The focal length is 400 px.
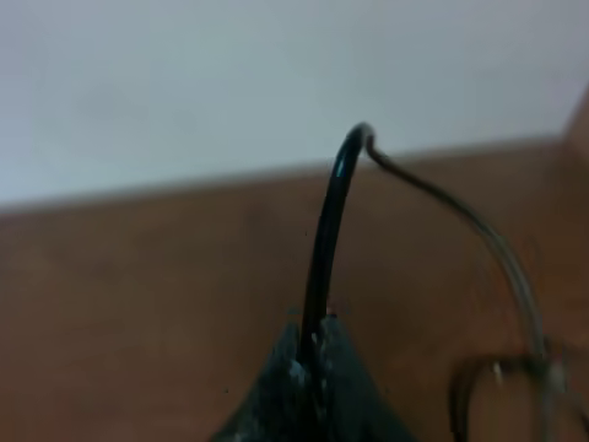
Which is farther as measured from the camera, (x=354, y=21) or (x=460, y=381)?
(x=354, y=21)

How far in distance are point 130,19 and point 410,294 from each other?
42.9 cm

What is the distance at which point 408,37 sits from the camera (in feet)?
1.658

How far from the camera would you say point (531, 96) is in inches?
24.12

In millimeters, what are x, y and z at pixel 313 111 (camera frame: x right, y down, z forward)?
(27, -151, 548)

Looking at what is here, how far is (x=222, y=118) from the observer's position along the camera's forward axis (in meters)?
0.525

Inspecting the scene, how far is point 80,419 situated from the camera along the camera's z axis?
1.182ft

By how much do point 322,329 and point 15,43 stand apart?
0.487m

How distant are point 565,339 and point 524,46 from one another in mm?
399

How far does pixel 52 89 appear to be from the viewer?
1.487 ft

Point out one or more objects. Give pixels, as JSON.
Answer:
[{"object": "black cable", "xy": [323, 246]}]

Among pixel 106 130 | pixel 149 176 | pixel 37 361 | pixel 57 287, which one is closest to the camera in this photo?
pixel 37 361

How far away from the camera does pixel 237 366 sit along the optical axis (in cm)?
39.5

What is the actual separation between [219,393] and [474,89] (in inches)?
21.07

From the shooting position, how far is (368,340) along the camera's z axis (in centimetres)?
41.3

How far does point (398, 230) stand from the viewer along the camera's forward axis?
1.724ft

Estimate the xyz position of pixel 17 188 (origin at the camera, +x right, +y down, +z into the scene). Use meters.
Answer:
(-0.364, -0.043, 0.528)
